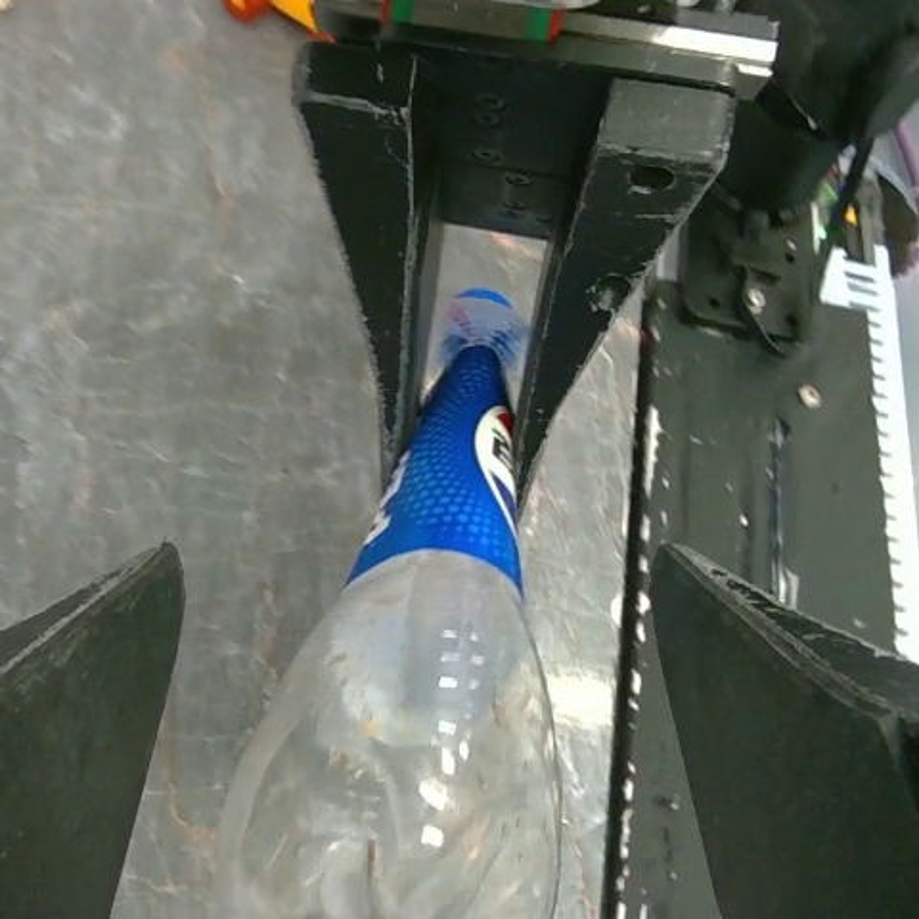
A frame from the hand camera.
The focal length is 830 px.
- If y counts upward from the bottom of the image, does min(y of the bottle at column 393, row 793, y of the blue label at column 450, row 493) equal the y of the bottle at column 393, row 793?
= yes
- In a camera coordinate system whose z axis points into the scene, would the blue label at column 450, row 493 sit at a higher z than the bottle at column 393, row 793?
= yes
